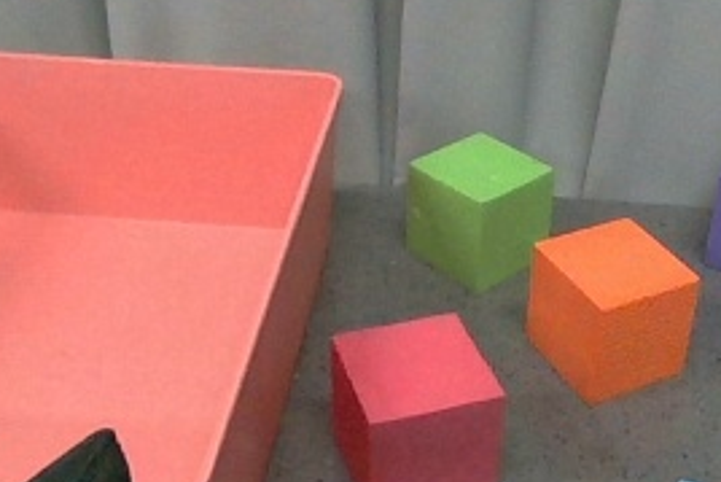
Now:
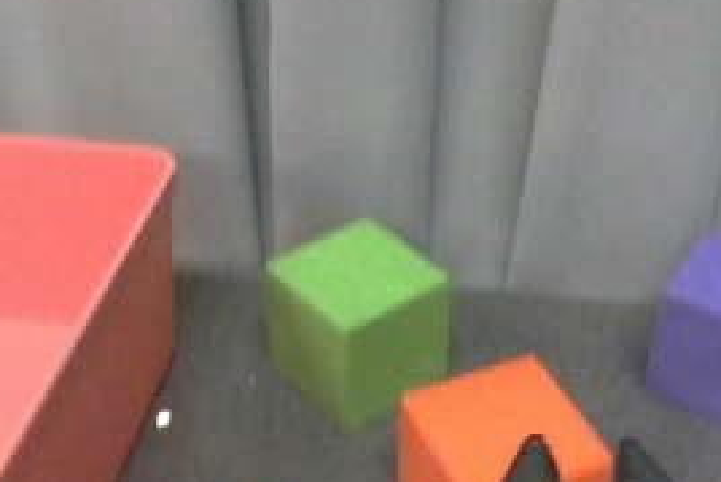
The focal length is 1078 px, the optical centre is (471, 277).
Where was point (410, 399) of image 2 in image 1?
[541, 245]
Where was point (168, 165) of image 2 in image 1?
[337, 85]
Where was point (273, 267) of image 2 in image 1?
[413, 167]
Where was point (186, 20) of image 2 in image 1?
out of view
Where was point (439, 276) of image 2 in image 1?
[545, 168]
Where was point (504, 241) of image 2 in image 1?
[581, 158]
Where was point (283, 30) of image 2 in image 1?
out of view
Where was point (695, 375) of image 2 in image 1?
out of view
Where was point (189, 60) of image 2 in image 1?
[336, 11]
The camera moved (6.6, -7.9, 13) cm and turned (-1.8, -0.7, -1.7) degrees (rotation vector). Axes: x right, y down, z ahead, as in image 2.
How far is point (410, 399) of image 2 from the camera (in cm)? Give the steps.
In image 1: (541, 245)
Lens distortion: small
Corrected for the turn = (541, 245) rotated by (1.8, 0.7, 1.7) degrees = (556, 213)
Shift in y = 213 - 399 = -186 px
Pixels from centre = 213 - 277 = -64 px
Depth = (focal length * move down - pixels from centre * move ahead) / shift = (1078 * (-7.9) - (-64) * 13) / (-186) = (-8516.2 - (-832)) / (-186) = -7684.2 / (-186) = 41.3 cm
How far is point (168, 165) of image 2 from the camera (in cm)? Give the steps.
In image 1: (337, 85)
Lens distortion: small
Corrected for the turn = (337, 85) rotated by (1.8, 0.7, 1.7) degrees = (356, 46)
Shift in x = 356 - 168 = 188 px
Pixels from centre = 356 - 471 = -115 px
Depth = (focal length * move right - pixels from centre * move ahead) / shift = (1078 * 6.6 - (-115) * 13) / 188 = (7114.8 - (-1495)) / 188 = 8609.8 / 188 = 45.8 cm
